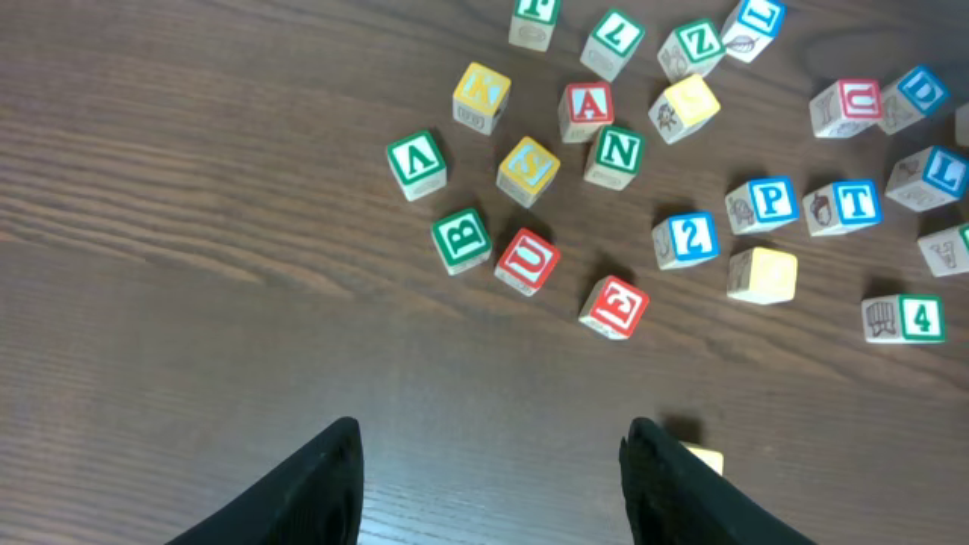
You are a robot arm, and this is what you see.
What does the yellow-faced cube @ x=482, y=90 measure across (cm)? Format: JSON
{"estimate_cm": 3.5}
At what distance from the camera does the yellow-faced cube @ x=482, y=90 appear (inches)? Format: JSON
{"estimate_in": 12.8}
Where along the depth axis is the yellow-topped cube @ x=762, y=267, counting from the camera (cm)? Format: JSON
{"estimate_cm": 31.4}
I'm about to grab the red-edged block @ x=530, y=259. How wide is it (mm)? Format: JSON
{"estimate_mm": 29}
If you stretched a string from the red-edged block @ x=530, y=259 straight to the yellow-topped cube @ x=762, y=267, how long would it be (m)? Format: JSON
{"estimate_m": 0.150}
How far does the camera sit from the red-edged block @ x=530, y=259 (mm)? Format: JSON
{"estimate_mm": 306}
